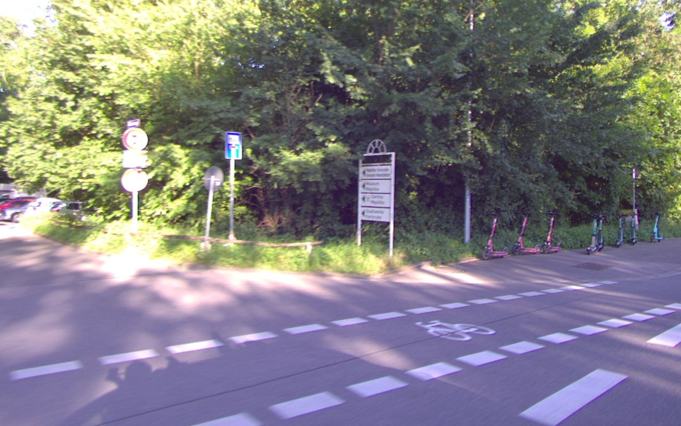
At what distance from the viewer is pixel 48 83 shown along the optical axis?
17.3 metres

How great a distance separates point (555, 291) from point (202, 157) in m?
9.16

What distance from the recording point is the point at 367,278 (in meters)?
9.90

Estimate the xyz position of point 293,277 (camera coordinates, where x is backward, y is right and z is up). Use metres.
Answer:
(-9.70, -0.95, -1.24)

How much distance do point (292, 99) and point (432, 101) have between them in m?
4.48

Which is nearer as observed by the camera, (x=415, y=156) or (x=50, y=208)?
(x=415, y=156)

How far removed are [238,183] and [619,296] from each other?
32.9 ft

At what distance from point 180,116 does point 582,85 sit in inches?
479

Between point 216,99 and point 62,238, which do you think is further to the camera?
point 62,238

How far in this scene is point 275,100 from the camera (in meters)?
14.3

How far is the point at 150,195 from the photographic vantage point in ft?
46.8

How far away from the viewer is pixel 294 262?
35.2 feet

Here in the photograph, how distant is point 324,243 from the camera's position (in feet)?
41.6

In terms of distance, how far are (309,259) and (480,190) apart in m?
6.19

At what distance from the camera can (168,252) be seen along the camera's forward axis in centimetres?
1176

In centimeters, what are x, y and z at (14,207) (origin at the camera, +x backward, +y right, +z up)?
(-2903, -1993, 33)

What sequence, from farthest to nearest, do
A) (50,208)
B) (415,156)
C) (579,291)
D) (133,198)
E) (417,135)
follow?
1. (50,208)
2. (133,198)
3. (415,156)
4. (417,135)
5. (579,291)

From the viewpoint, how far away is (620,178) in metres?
20.4

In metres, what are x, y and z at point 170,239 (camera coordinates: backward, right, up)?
(-12.28, -4.35, -0.63)

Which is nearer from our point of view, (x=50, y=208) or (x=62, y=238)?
(x=62, y=238)

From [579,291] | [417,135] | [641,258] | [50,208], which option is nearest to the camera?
[579,291]

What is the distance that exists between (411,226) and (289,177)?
11.9 feet

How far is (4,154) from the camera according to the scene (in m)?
17.8
